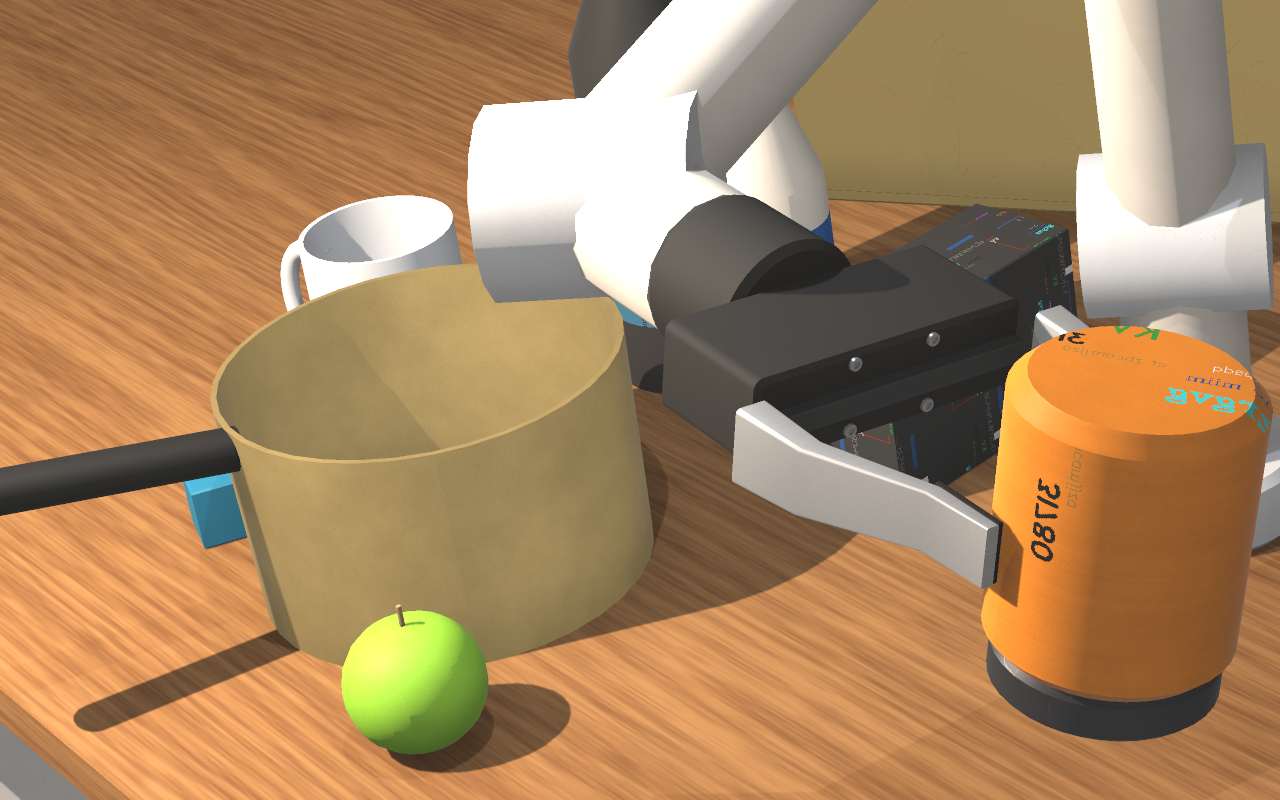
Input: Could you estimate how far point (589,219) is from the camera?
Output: That's 1.17 m.
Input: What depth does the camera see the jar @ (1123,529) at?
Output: It's 0.96 m away.
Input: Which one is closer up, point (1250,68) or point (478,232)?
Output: Pretty sure it's point (478,232).
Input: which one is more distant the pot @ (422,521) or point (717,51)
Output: Looks like the pot @ (422,521).
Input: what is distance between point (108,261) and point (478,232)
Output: Roughly 0.84 m.
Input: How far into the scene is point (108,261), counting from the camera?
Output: Roughly 1.98 m.
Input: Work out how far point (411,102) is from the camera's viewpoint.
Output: Approximately 2.13 m.
